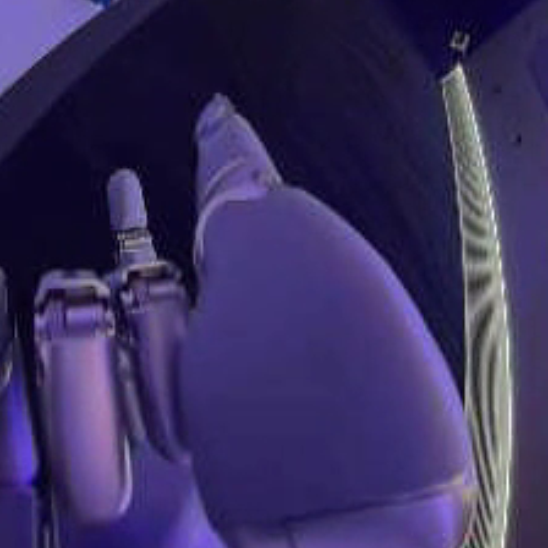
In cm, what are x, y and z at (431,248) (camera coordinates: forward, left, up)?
(185.1, -93.7, 10.7)

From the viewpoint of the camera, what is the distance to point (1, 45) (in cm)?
14.2

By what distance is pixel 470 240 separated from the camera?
2.337 meters

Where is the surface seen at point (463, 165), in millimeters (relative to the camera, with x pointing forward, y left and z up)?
(2613, -1692, 722)

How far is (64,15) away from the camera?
19.3cm

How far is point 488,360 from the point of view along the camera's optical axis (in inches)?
76.98

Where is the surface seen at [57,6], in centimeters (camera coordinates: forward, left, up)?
(17.5, 15.7, 16.0)

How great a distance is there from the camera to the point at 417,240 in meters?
1.700

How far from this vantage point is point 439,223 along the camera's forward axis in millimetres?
2024

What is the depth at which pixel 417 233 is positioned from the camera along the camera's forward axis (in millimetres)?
1717

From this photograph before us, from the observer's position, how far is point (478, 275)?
2212mm

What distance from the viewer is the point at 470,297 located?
7.116ft
